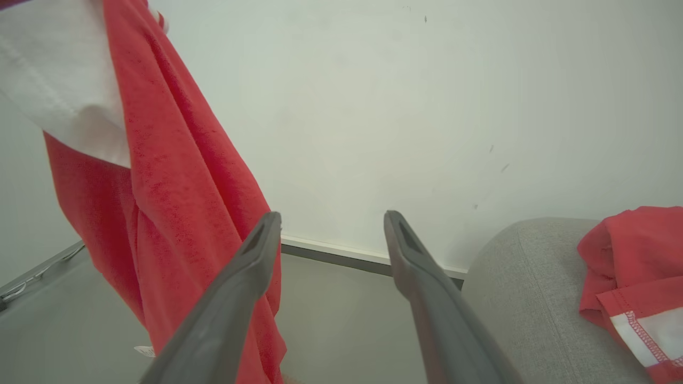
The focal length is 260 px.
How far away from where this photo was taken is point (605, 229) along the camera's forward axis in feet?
0.783

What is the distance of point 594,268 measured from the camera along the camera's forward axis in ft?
0.830

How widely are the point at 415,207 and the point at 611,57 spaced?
0.383 meters

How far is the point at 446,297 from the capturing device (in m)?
0.071

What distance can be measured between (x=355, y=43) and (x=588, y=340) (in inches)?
20.11

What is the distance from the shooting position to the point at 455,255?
604 millimetres

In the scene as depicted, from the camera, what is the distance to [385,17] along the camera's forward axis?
0.422 metres

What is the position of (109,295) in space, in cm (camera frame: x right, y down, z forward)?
(-61.7, 22.0, 66.7)

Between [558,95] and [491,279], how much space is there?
309mm

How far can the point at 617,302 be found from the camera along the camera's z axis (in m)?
0.205

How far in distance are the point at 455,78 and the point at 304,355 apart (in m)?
0.596

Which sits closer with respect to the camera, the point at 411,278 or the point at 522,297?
the point at 411,278

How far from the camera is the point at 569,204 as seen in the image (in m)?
0.474

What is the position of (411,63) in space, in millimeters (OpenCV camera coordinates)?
(116, -254, 444)

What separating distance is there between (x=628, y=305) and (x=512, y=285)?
0.125 m

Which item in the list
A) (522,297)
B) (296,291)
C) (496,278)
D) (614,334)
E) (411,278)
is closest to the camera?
(411,278)

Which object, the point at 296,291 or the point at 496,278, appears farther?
the point at 296,291

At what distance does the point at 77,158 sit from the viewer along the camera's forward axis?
0.156 metres

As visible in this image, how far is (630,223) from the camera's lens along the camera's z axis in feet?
0.747

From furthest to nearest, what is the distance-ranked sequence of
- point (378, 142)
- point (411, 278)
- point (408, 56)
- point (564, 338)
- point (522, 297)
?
point (378, 142)
point (408, 56)
point (522, 297)
point (564, 338)
point (411, 278)

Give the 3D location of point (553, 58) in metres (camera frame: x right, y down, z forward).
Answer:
(0.316, -0.232, 0.379)

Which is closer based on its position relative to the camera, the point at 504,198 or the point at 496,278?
the point at 496,278

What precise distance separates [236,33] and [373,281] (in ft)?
2.092
